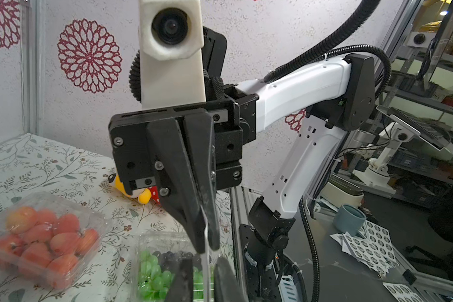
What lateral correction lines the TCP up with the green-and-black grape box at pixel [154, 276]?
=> 9.1 centimetres to the left
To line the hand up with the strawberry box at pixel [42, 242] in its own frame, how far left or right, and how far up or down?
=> 27.5 centimetres to the left / 21.5 centimetres down
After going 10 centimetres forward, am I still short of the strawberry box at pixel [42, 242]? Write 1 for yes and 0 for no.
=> 1
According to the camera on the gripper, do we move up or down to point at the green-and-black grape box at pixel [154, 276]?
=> Down
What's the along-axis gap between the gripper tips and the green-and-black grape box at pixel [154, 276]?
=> Roughly 17.4 centimetres
